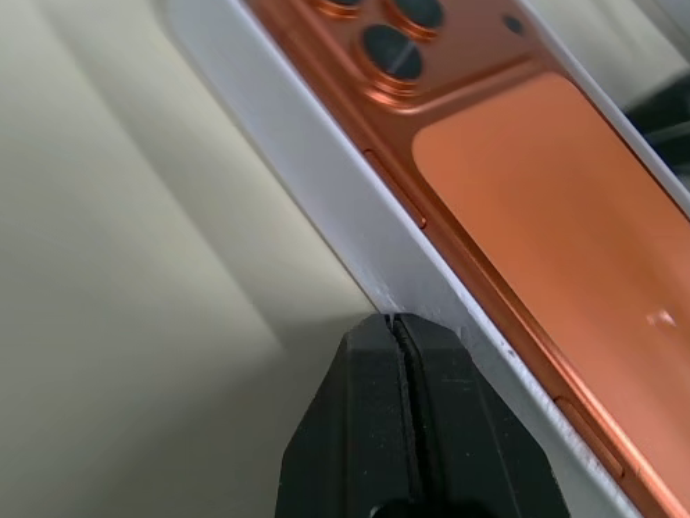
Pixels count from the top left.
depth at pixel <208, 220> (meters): 0.101
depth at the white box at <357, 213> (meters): 0.099
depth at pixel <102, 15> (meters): 0.111
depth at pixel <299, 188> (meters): 0.107
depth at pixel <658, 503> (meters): 0.085
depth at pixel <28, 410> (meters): 0.074
